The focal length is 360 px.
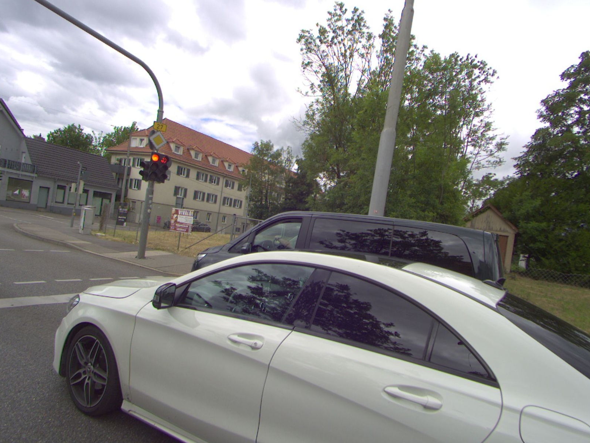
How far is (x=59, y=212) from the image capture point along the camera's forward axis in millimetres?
38483

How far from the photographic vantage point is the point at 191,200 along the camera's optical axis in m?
54.7

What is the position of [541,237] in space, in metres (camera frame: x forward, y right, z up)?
(19.98, 13.33, -0.87)

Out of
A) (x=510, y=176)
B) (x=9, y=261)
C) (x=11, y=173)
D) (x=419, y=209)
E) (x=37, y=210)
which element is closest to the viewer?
(x=9, y=261)

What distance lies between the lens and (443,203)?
42.5ft

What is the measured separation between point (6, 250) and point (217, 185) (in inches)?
1976

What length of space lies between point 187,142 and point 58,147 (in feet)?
60.8

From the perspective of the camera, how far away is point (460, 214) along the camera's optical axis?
41.4 ft

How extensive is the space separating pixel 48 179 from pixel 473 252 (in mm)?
43061

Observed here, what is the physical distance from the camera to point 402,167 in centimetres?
1162

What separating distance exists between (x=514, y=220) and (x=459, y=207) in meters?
10.1

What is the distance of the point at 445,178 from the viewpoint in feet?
40.5

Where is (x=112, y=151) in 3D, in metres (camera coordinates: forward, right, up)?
(51.71, -26.09, 9.52)

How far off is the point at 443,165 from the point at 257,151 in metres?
34.0

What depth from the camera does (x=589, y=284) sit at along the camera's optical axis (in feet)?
67.2

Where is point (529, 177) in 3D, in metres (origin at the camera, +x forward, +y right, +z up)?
(22.81, 14.44, 2.60)

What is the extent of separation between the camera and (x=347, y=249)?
8.22ft

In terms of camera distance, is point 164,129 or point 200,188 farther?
point 200,188

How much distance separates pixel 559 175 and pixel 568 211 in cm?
267

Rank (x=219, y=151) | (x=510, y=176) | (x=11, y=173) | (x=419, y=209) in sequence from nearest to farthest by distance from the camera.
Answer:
(x=419, y=209)
(x=510, y=176)
(x=11, y=173)
(x=219, y=151)

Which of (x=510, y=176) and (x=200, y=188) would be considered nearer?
(x=510, y=176)

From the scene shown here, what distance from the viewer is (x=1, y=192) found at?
33794 millimetres

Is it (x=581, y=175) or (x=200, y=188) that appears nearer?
(x=581, y=175)
